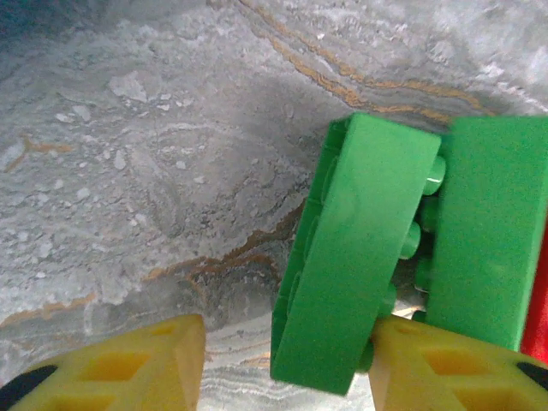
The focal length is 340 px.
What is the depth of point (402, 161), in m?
0.068
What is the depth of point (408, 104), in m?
0.096
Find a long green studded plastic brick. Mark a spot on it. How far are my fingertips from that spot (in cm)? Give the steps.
Where the fingertips would meet: at (282, 332), depth ≈ 9.3 cm
Long green studded plastic brick: at (378, 166), depth ≈ 6.8 cm
Forward = object depth - fingertip depth = 6.8 - 9.3 = -2.5 cm
Right of the fingertips ≈ 1.9 cm
Down from the fingertips ≈ -4.3 cm
Distance = √(forward² + right² + down²) = √((-2.5)² + 1.9² + (-4.3)²) = 5.3 cm
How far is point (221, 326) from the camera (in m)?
0.110
